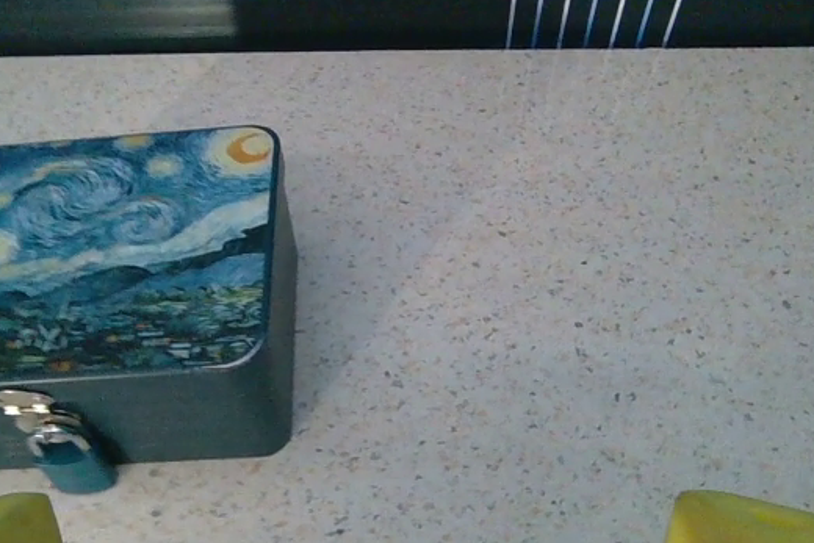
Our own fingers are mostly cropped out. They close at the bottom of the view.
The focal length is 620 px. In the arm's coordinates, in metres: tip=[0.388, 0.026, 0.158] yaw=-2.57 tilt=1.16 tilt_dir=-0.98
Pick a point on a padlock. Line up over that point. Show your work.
Padlock: pixel (63, 448)
Where the gripper would land: below the image
Gap right in the image ≈ -0.120 m
Gap up in the image ≈ 0.072 m
Image right, in the arm's axes = (cos(yaw), sin(yaw)) = (cos(-2.57), sin(-2.57)) = (-0.841, -0.541)
Image up, in the arm's axes = (-sin(yaw), cos(yaw)) = (0.541, -0.841)
Move = gap right × image right + gap up × image up = -0.120 × (-0.841, -0.541) + 0.072 × (0.541, -0.841) = (0.140, 0.004) m
Goal = tip + move = (0.388, 0.026) + (0.140, 0.004) = (0.528, 0.030) m
Length of the move = √(0.140² + 0.004²) = 0.140 m
Lined up before moving (within 0.02 m)? 0.140 ≥ 0.02, so no
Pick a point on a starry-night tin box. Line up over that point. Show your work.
Starry-night tin box: pixel (68, 266)
Where the gripper would land: below the image
Gap right in the image ≈ -0.114 m
Gap up in the image ≈ 0.124 m
Image right, in the arm's axes = (cos(yaw), sin(yaw)) = (cos(-2.57), sin(-2.57)) = (-0.841, -0.541)
Image up, in the arm's axes = (-sin(yaw), cos(yaw)) = (0.541, -0.841)
Move = gap right × image right + gap up × image up = -0.114 × (-0.841, -0.541) + 0.124 × (0.541, -0.841) = (0.163, -0.043) m
Goal = tip + move = (0.388, 0.026) + (0.163, -0.043) = (0.551, -0.017) m
Length of the move = √(0.163² + (-0.043)²) = 0.169 m
Lined up before moving (within 0.02 m)? 0.169 ≥ 0.02, so no
